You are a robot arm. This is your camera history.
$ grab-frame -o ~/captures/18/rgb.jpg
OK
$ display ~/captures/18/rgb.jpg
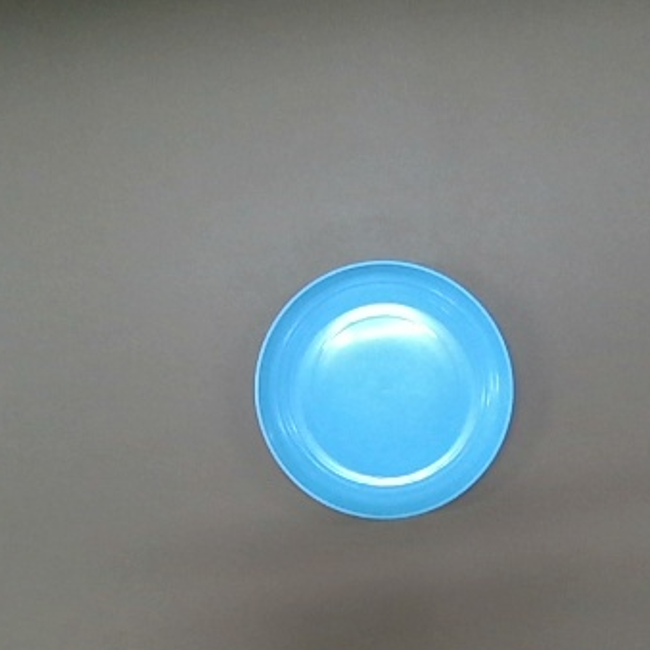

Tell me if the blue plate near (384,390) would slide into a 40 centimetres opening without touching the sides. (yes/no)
yes
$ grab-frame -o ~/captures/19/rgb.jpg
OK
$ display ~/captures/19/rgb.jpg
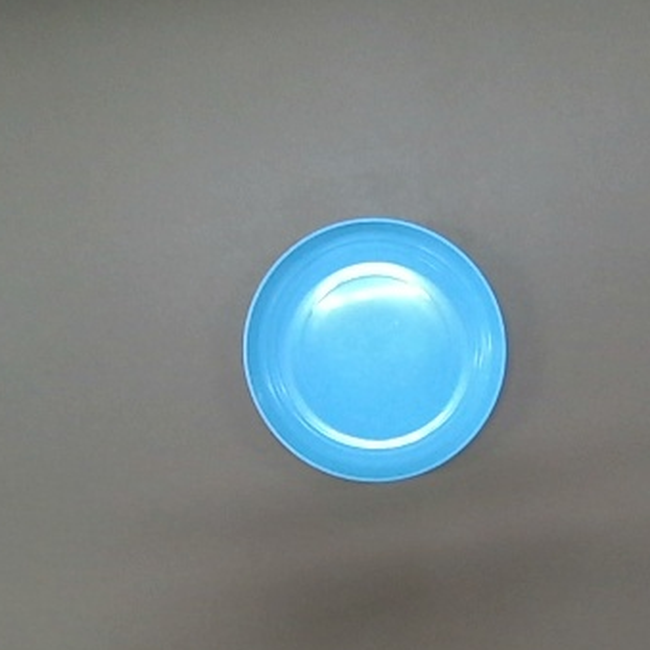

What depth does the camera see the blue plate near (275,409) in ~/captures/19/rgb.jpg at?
57.2 centimetres
